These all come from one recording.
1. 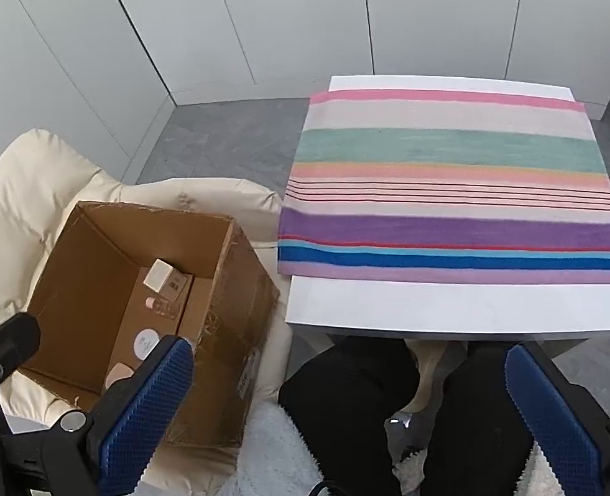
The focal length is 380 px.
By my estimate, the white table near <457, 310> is 506 mm from the camera.
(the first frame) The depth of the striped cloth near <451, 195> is 588 mm.
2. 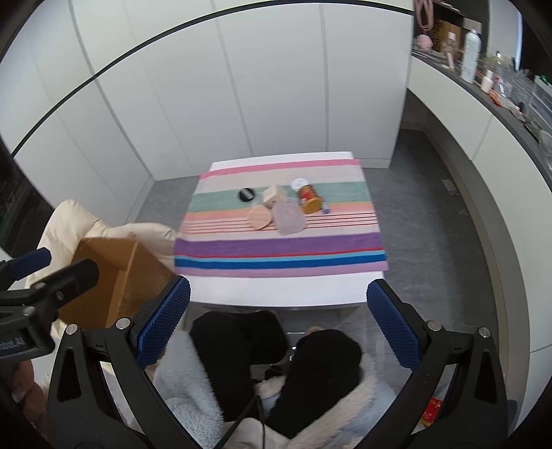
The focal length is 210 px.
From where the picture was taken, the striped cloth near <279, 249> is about 553 mm away.
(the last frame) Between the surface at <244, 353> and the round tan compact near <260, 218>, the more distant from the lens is the round tan compact near <260, 218>.
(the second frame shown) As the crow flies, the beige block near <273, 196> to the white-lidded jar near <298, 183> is 117 mm.
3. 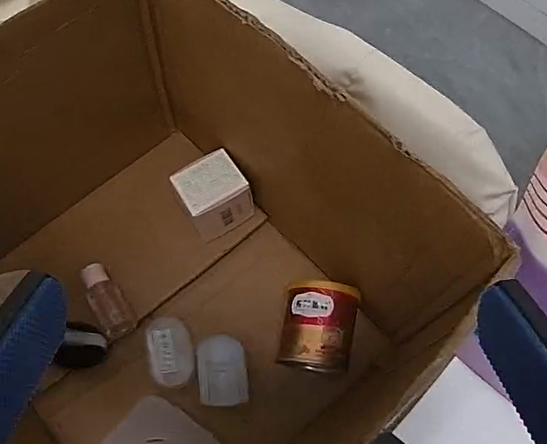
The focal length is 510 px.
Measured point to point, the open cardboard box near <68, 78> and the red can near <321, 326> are 252 mm apart.
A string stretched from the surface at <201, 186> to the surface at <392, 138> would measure 190 mm.
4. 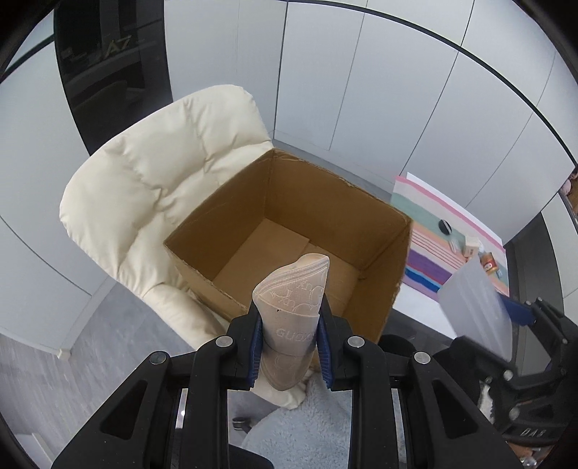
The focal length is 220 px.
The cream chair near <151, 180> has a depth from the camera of 357 mm.
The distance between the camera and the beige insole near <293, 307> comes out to 87 mm.
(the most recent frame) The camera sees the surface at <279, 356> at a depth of 92 mm.
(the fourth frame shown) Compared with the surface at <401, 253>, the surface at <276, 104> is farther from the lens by 920 mm.
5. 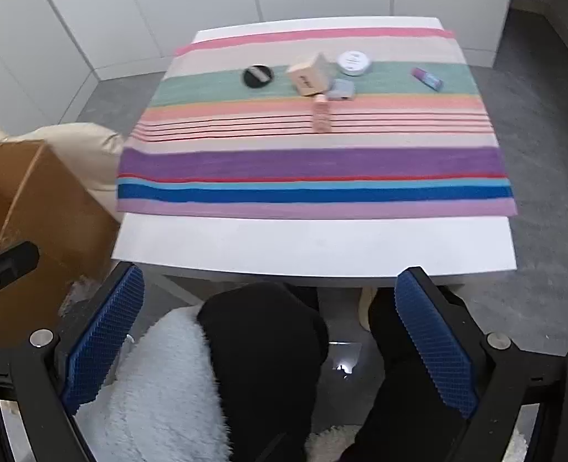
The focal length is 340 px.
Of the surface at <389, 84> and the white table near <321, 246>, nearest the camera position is the white table near <321, 246>.
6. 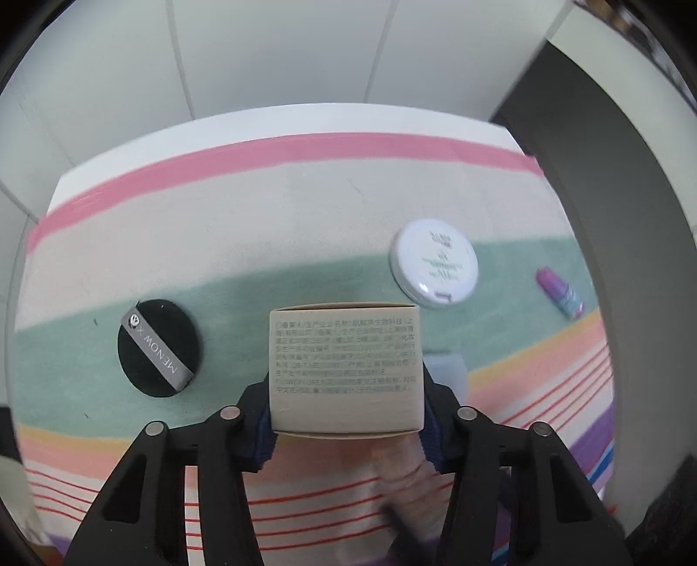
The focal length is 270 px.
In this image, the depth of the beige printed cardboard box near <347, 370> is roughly 83 mm.
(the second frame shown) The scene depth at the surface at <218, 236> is 601 mm.
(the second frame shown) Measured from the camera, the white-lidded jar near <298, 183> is 657 mm away.
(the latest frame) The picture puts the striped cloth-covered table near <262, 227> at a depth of 155 mm.
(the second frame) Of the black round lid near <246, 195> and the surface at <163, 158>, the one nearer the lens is the black round lid near <246, 195>.
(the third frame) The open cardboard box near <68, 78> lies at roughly 333 mm from the camera.
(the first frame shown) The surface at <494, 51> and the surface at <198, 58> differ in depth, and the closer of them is the surface at <494, 51>.
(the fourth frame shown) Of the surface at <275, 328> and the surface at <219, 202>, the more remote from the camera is the surface at <219, 202>.
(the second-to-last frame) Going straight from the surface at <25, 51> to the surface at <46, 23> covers 175 mm.
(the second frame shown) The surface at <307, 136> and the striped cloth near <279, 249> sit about 836 mm from each other.
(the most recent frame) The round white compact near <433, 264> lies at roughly 149 mm from the camera.
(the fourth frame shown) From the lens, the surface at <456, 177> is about 935 mm away.
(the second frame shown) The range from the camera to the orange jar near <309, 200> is 571 mm.
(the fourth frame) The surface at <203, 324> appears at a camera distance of 318 mm.
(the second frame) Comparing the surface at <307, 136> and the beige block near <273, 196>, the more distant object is the surface at <307, 136>.
